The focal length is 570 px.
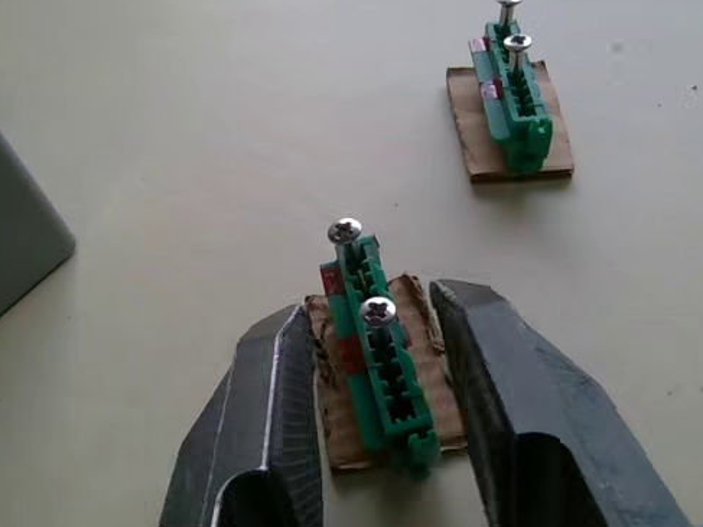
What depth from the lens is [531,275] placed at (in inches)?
4.80

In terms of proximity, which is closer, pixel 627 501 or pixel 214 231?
pixel 627 501

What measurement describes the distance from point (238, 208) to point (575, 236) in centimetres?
7.8

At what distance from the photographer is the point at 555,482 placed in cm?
6.2

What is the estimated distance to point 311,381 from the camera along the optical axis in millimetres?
99

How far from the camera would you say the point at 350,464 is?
10.5 cm

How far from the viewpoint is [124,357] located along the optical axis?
119 mm

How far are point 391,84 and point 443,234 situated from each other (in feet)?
0.184

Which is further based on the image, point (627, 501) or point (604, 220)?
point (604, 220)

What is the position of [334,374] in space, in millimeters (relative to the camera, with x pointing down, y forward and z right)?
(22, 111, -3)

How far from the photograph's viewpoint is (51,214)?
130 millimetres

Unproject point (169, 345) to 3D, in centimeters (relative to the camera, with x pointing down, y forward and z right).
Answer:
(1.8, 12.0, -3.9)

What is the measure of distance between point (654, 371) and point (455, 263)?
4.4cm

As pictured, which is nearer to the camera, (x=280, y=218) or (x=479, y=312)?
(x=479, y=312)

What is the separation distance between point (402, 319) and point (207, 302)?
0.142 ft

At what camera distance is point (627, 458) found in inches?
2.39

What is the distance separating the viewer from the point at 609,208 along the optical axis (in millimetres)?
132

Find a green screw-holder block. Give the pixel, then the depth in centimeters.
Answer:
(378,367), 9.3 centimeters
